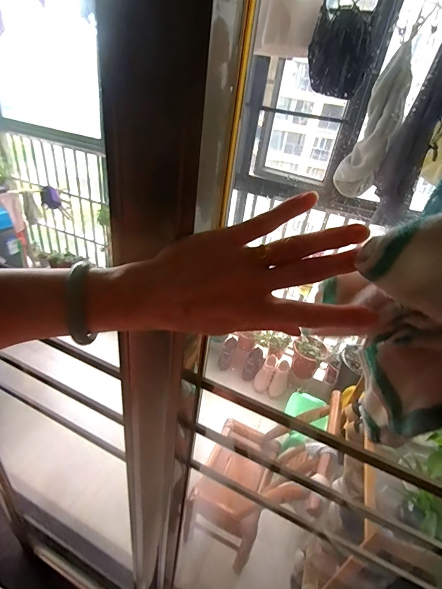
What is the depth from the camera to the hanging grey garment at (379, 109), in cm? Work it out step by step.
Edge pixels: (410, 42), (342, 196)
Physical size parallel to the image plane ≈ 32.5 cm
Size in the image = √((410 − 342)² + (196 − 42)²) = 168 px
Focal length ≈ 310 px
Distance = focal length × physical size / size in the image = 310 × 32.5 / 168 = 60.0 cm
